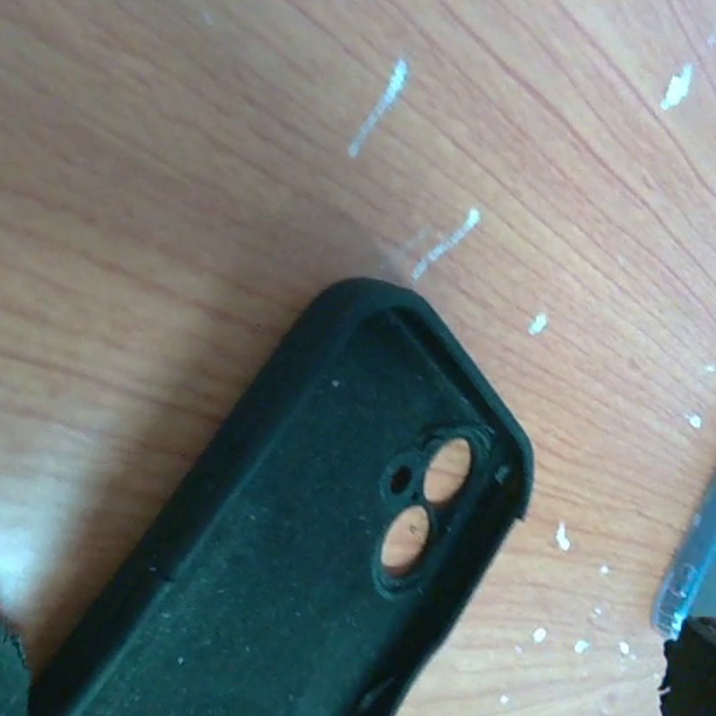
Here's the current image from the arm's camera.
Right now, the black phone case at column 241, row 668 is 3.7 centimeters from the gripper tips.
